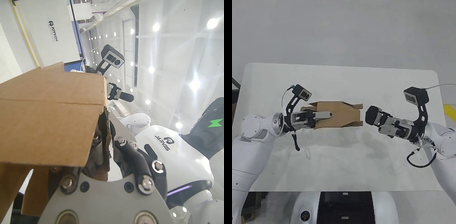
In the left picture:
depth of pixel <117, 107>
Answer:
That's 6.75 m.
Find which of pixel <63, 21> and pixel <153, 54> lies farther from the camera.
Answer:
Pixel <153, 54> is deeper.
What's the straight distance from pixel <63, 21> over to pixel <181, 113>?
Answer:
They're about 5.15 m apart.
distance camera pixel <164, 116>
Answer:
I'd say 5.02 m.
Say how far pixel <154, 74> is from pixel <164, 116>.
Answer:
It comes to 2.05 m.
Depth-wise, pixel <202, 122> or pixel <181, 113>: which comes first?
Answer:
Pixel <202, 122> is closer.
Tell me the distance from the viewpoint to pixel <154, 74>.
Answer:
4.74 m or so.
